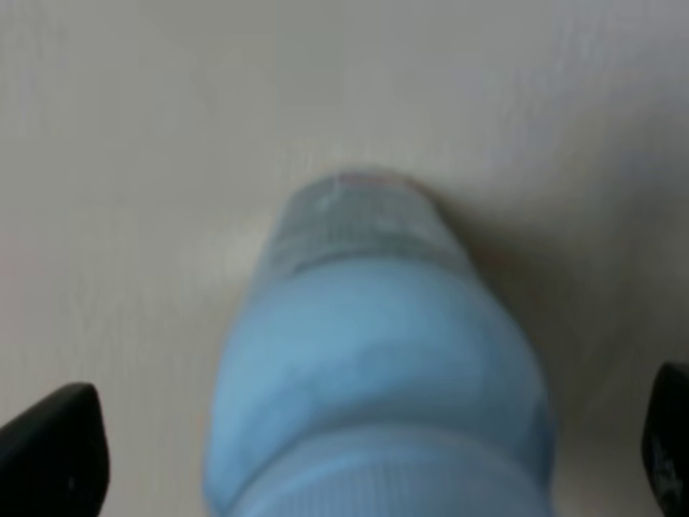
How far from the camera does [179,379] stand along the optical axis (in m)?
0.205

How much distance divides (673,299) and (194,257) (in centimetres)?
14.9

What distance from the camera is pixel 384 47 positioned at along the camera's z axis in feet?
0.613

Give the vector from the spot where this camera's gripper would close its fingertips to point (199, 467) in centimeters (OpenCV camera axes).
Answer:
(-5.2, 3.6, 8.7)

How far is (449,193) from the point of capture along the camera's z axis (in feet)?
0.646

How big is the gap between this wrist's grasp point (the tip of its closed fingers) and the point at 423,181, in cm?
9.2

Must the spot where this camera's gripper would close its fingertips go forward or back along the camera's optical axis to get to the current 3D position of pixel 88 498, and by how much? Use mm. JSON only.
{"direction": "back", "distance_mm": 39}

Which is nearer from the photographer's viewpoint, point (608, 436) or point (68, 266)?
point (608, 436)

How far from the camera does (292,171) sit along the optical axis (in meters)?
0.193

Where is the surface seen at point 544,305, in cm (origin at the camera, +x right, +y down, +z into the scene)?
(6.1, 1.3, 20.5)

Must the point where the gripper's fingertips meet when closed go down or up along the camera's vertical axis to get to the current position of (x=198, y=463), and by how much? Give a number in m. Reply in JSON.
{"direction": "down", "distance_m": 0.034}

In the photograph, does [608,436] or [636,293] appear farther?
[636,293]

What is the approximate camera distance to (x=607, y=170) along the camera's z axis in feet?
0.648

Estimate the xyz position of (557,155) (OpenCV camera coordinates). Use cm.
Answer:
(6.2, -3.2, 19.6)

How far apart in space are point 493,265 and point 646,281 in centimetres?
4.8

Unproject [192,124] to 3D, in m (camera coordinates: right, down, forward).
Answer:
(-0.046, -0.040, 0.189)

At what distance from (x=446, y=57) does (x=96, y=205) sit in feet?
0.362

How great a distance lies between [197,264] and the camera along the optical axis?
19.8cm

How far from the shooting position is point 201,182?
19.3 centimetres

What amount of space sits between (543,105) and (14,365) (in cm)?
17.8

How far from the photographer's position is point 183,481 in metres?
0.211

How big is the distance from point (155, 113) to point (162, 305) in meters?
0.057

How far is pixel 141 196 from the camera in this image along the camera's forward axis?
19.3 cm

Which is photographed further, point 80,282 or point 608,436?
point 80,282

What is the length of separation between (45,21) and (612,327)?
18.9cm
